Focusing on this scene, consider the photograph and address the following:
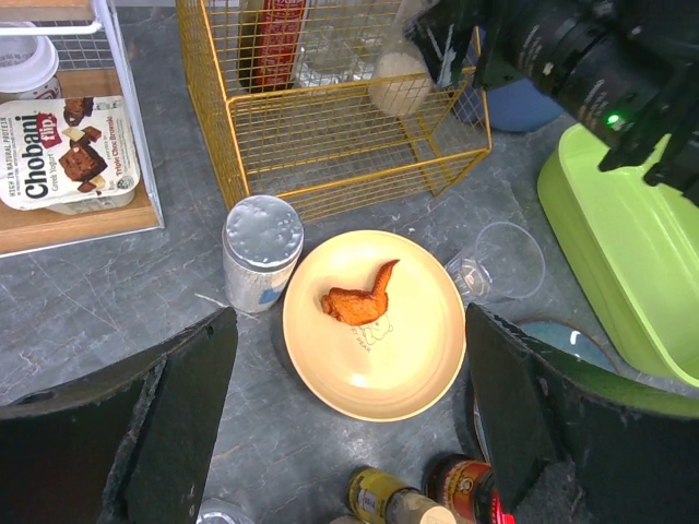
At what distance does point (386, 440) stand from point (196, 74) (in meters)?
0.408

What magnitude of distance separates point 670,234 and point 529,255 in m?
0.355

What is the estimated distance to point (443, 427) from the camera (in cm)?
45.2

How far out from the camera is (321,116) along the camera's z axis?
53.6 cm

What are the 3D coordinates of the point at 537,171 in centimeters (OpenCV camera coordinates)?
(26.2, -13.1, 61.4)

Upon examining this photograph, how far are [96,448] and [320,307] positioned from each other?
381 millimetres

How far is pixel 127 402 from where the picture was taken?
7.7 centimetres

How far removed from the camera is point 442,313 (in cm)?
48.0

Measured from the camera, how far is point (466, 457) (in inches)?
16.25

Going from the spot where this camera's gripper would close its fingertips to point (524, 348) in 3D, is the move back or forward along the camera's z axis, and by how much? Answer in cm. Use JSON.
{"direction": "back", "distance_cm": 4.7}

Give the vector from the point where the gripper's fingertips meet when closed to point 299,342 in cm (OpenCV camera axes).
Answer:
(-5.4, 5.9, 27.5)

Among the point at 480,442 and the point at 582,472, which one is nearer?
the point at 582,472

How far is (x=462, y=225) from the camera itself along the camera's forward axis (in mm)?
544

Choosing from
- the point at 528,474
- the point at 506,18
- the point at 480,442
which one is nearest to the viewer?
the point at 528,474

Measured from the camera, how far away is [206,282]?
0.432m

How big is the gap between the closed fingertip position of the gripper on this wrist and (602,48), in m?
0.219

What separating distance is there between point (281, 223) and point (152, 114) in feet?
0.895

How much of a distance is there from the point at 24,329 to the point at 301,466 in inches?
10.91

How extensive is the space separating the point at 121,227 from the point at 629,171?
71.4cm

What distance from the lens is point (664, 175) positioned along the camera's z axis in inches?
9.29

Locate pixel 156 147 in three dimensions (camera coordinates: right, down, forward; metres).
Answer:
(-0.217, -0.125, 0.463)

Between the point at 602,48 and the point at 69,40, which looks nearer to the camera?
the point at 602,48

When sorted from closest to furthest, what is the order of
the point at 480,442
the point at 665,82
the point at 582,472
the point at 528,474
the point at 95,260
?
the point at 582,472 < the point at 528,474 < the point at 665,82 < the point at 95,260 < the point at 480,442

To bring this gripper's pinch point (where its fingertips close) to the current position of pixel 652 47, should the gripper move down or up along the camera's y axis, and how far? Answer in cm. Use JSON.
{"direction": "up", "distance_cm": 12.7}

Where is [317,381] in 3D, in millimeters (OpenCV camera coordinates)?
(-38, 115, 415)

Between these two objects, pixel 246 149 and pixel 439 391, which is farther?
pixel 246 149

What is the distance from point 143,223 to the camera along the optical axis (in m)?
0.422
